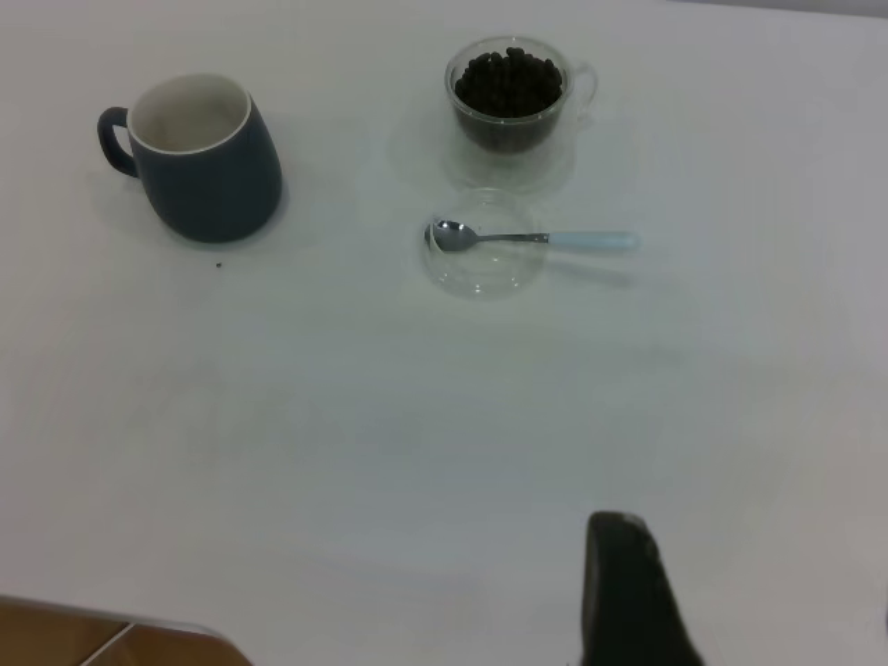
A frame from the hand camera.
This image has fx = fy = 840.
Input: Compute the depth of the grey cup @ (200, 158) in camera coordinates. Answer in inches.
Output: 21.0
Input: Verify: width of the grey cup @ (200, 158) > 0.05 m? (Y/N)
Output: Y
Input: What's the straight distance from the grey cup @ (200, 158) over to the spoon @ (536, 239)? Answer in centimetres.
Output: 23.1
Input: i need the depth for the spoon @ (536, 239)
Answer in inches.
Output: 23.5
